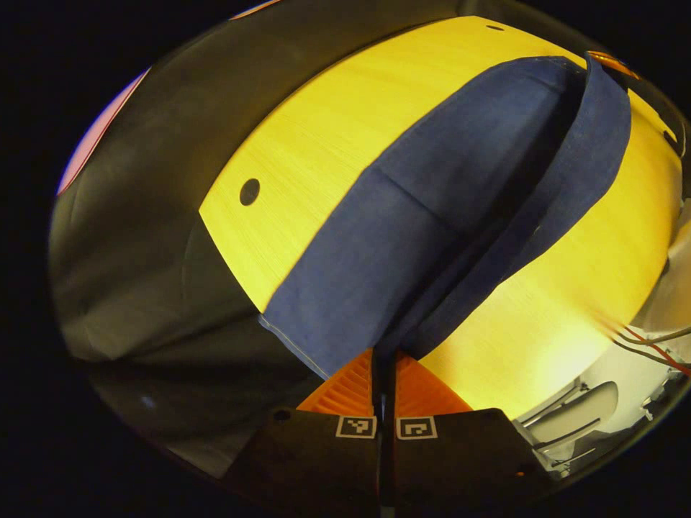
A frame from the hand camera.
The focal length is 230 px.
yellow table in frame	YES
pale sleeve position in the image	Not in frame
